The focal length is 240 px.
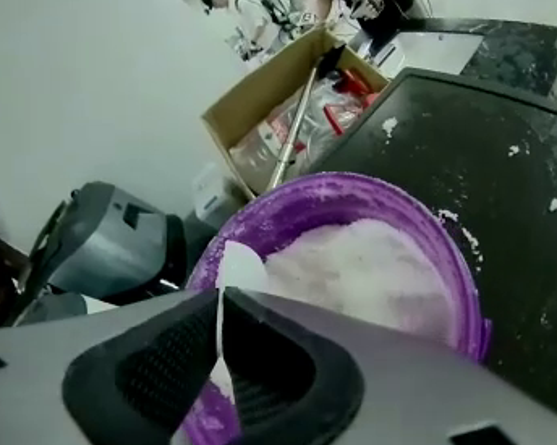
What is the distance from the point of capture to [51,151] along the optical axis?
2.853ft

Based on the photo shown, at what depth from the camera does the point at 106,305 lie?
0.506 meters

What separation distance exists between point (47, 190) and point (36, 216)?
21.3cm

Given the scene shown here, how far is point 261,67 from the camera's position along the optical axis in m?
0.702

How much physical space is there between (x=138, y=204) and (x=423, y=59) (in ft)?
4.438

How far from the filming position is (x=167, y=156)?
119.8 centimetres

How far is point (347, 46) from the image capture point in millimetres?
691

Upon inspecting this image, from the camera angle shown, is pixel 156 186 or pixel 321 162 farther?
pixel 156 186

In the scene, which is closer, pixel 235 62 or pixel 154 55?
pixel 154 55

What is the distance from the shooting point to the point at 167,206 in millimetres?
1338

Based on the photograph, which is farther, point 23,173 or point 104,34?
point 23,173

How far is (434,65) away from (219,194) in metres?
0.940

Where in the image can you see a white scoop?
[230,272]

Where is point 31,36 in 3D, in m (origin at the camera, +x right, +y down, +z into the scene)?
(-1.092, -0.807, 0.533)

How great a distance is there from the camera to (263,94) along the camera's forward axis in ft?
2.516

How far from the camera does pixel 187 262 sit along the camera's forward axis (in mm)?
1032

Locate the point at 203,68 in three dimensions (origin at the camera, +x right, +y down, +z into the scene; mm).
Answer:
(-376, -811, 1081)

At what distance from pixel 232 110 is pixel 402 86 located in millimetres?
548
